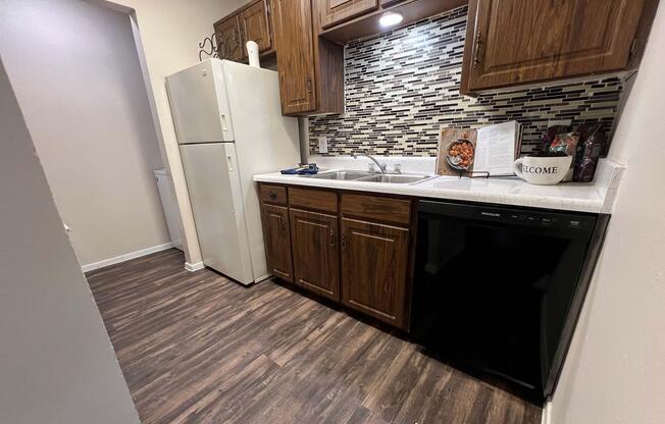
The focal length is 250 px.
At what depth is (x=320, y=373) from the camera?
1292 mm

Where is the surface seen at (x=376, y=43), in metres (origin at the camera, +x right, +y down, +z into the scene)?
(0.30, -1.14, 1.72)

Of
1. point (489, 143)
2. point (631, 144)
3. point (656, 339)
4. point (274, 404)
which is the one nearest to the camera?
point (656, 339)

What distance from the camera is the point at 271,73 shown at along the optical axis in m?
1.95

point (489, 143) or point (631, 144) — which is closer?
point (631, 144)

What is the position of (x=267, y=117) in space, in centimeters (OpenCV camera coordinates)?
(-51, -74, 198)

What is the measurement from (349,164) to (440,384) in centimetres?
152

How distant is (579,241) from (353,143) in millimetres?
1485

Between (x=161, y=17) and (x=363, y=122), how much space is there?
175 centimetres

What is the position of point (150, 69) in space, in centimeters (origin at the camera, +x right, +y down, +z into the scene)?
(-139, -109, 194)

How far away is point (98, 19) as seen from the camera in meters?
2.31

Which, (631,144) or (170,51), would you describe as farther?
(170,51)

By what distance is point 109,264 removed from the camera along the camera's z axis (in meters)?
2.59

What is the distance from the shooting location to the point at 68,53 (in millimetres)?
2201

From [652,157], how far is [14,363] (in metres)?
1.34

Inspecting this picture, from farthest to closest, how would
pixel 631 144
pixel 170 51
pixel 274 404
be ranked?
1. pixel 170 51
2. pixel 274 404
3. pixel 631 144

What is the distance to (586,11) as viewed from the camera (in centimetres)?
89

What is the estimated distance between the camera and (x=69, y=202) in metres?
2.34

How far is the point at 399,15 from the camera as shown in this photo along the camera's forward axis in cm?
145

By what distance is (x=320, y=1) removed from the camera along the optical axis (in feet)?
5.14

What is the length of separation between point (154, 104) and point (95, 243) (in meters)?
1.57

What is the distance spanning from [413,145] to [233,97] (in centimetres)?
128

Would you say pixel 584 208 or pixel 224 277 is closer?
pixel 584 208
